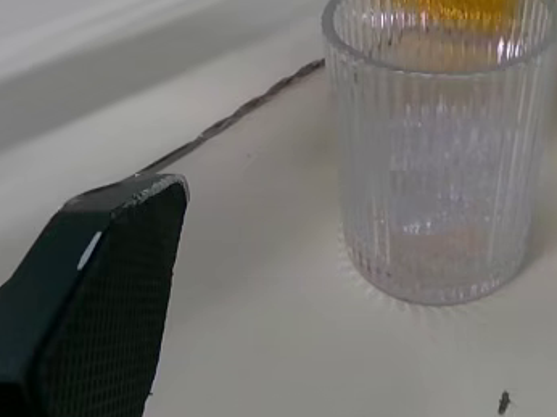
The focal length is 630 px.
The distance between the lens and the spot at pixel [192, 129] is 12 inches.
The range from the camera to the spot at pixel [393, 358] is 8 inches.
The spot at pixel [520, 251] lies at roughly 8 inches from the camera.
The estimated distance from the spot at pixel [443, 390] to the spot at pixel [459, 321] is 1 inch.
